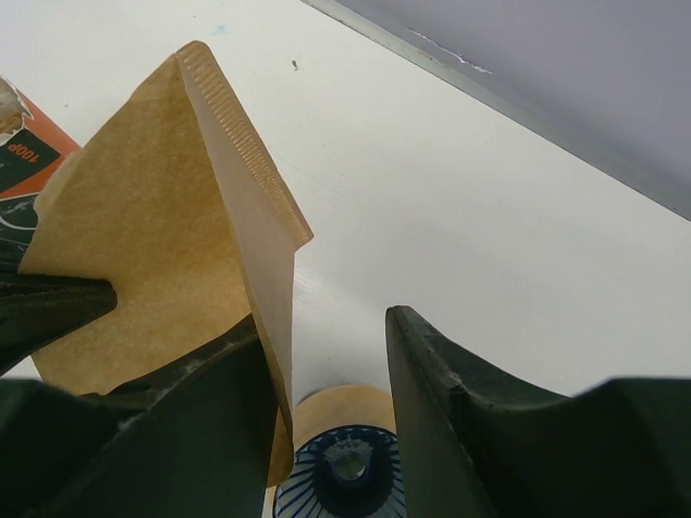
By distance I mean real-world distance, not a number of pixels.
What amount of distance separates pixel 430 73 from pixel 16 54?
0.412 m

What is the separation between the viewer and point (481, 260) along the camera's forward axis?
431 millimetres

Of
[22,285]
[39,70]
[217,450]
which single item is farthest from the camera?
[39,70]

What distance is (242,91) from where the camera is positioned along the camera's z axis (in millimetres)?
428

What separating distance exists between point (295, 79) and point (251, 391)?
404mm

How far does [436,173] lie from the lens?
0.440m

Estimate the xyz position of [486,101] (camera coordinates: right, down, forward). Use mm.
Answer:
(157, -168, 462)

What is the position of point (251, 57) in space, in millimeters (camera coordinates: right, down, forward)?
(-95, -204, 435)

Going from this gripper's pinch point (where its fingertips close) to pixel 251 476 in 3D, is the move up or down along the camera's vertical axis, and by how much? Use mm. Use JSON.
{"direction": "down", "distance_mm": 32}

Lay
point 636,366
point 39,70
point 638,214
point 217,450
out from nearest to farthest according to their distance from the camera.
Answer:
1. point 217,450
2. point 39,70
3. point 636,366
4. point 638,214

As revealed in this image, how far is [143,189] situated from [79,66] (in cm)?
39.5

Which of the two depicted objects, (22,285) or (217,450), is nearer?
(217,450)

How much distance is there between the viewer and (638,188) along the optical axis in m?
0.470

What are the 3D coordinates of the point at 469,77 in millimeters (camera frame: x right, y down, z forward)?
(140, -197, 466)

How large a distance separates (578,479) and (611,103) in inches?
19.16

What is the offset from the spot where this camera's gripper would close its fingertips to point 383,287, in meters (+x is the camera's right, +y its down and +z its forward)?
(0.042, 0.013, 0.265)

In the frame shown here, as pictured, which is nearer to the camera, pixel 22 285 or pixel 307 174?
pixel 22 285

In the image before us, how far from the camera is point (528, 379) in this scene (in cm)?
41.8

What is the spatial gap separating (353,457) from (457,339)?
15.9 cm

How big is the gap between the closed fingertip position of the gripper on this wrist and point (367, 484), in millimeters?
221

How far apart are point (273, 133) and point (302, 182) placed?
0.059 meters

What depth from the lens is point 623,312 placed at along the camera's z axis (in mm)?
442

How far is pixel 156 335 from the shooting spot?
0.495ft

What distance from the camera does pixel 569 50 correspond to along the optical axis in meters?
0.390

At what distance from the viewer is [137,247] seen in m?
0.132

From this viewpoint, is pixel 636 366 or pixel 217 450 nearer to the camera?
pixel 217 450

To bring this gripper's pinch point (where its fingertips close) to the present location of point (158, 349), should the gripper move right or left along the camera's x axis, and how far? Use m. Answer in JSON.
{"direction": "left", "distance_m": 0.064}
